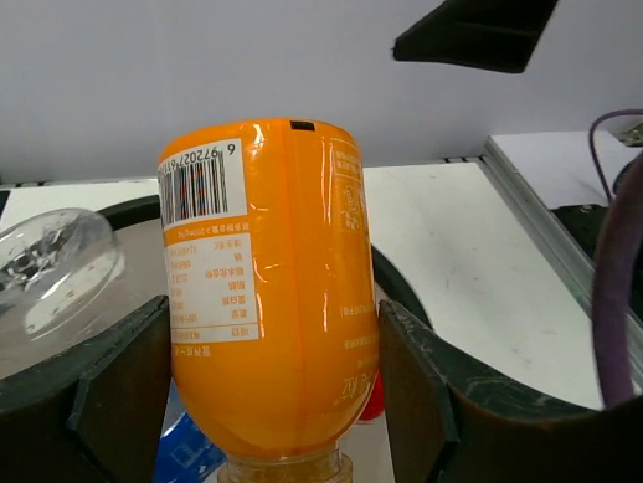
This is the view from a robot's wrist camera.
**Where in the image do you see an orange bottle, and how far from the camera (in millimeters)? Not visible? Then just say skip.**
(268, 312), 113 millimetres

